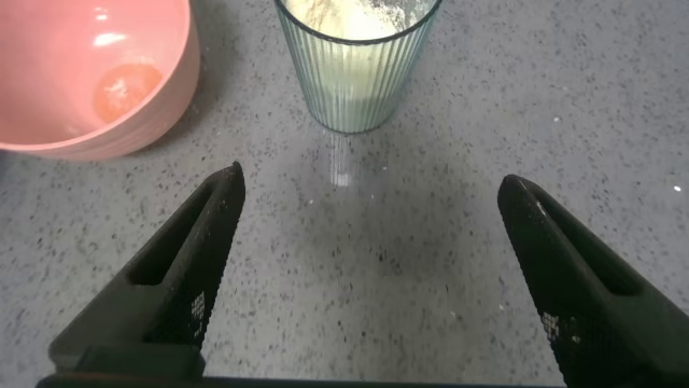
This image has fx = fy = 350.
Checking: how far is the cup located at (356, 59) from the pink bowl located at (92, 75)?
A. 1.502 m
B. 0.212 m
C. 0.407 m
D. 0.782 m
Answer: B
From where this photo was taken, how far away is the pink bowl located at (92, 75)?
A. 0.537 m
B. 0.254 m
Answer: B
Is the cup located at (356, 59) further away from the camera than the surface at (545, 68)?
A. No
B. Yes
Answer: A
From where this photo was taken, how far away is the surface at (88, 72)?
A. 2.085 m
B. 1.033 m
C. 0.512 m
D. 0.254 m
Answer: D
Next, the distance between the surface at (219, 343) and the surface at (545, 68).
A. 0.307 m
B. 0.586 m
Answer: A
Is the surface at (441, 149) more remote from the camera than the surface at (219, 343)?
A. No
B. Yes
Answer: B
